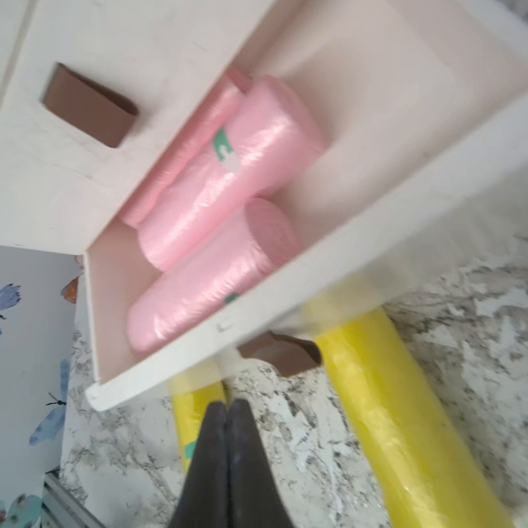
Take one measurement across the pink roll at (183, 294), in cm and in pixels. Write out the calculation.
Actual size ≈ 13.0 cm
Opposite edges: (128, 337), (286, 217)
Size in pixels = √((286 - 128)² + (337 - 217)²) = 198 px
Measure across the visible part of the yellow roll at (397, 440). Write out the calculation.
Actual size ≈ 4.8 cm
Opposite edges: (368, 459), (445, 412)
Size in pixels = √((445 - 368)² + (459 - 412)²) = 90 px
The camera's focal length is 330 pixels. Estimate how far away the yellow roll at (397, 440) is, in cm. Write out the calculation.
Distance = focal length · actual size / size in pixels = 330 · 4.8 / 90 = 17.6 cm
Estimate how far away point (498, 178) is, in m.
0.08
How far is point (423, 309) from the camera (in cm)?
21.5
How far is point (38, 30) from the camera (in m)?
0.12
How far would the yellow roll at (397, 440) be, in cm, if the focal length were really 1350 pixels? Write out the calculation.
Distance = focal length · actual size / size in pixels = 1350 · 4.8 / 90 = 72.0 cm
